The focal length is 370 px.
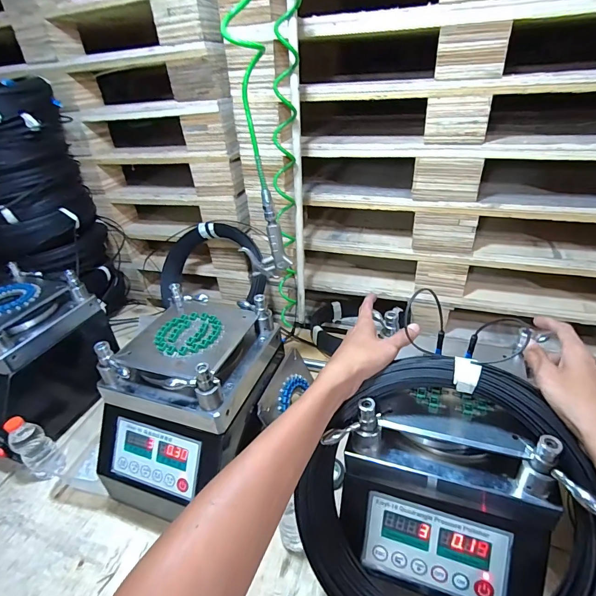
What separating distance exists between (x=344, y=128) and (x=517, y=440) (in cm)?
100.2

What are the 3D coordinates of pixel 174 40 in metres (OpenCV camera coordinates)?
(-0.293, -0.609, 0.875)

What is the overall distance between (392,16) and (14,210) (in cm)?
96.6

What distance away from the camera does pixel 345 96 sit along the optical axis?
2.676 ft

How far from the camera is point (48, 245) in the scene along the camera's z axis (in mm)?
1009

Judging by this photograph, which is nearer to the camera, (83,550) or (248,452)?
(248,452)

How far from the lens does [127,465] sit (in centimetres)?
56.9

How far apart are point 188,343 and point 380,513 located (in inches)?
13.79

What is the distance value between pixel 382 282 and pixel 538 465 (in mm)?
694

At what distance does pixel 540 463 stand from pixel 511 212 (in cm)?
60.0

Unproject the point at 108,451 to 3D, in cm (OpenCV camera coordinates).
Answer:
(-29.6, 24.0, 58.2)

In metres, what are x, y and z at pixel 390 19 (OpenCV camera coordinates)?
(0.172, -0.518, 0.680)

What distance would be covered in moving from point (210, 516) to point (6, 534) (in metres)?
0.603

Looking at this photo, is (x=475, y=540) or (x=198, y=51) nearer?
(x=475, y=540)

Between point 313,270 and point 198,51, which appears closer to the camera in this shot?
point 198,51

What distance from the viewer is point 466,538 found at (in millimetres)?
404

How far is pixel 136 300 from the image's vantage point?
1.322 metres

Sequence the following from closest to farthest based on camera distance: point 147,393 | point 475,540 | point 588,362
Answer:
point 588,362, point 475,540, point 147,393

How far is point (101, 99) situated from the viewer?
112.4 centimetres

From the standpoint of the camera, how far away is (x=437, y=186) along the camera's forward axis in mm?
818

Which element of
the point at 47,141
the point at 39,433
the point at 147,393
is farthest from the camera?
the point at 47,141

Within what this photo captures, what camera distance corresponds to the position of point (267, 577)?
53.3cm

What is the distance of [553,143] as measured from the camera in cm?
71.1
